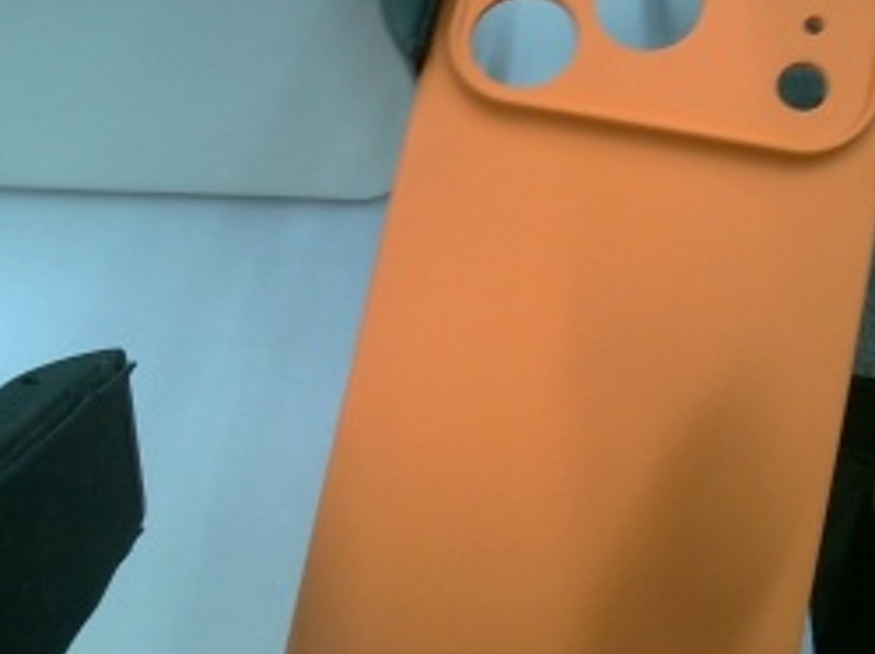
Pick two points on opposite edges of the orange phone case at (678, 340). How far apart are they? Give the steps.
Real size ≈ 6.5 cm
Opposite edges: (375, 284), (850, 372)
Size in the image = √((850 − 375)² + (372 − 284)²) = 483 px
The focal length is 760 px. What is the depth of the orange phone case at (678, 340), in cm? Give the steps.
Depth = focal length × real size / size in the image = 760 × 6.5 / 483 = 10.2 cm
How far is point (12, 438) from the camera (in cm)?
7.4
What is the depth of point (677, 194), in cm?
10.5
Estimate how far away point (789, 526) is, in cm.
9.9
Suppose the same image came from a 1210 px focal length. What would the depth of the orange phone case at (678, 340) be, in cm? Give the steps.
Depth = focal length × real size / size in the image = 1210 × 6.5 / 483 = 16.3 cm
